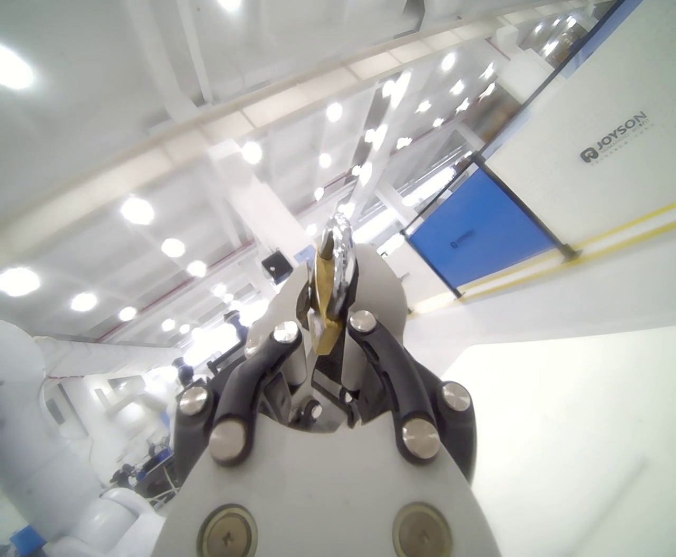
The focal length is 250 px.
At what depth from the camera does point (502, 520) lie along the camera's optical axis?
0.258m

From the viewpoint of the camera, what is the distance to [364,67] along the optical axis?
3172 mm

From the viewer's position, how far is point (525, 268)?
7.968ft

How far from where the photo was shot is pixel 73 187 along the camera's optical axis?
7.516 ft

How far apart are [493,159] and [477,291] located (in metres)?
1.586

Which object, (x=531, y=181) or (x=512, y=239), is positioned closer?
(x=531, y=181)

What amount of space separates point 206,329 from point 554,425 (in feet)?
22.961

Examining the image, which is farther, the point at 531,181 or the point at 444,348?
the point at 444,348

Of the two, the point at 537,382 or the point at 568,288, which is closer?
the point at 537,382

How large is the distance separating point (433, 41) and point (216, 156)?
356.7 centimetres

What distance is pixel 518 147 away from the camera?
184.9 cm

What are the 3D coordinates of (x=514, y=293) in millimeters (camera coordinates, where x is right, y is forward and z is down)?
(1671, 2282, 222)

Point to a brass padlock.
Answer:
(323, 305)

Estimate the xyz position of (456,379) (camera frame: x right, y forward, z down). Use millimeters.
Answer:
(287, 579, 255)

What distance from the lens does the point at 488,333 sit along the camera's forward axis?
2061mm

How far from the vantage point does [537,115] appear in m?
1.625

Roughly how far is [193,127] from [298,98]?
121.1cm

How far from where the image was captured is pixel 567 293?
5.420 feet
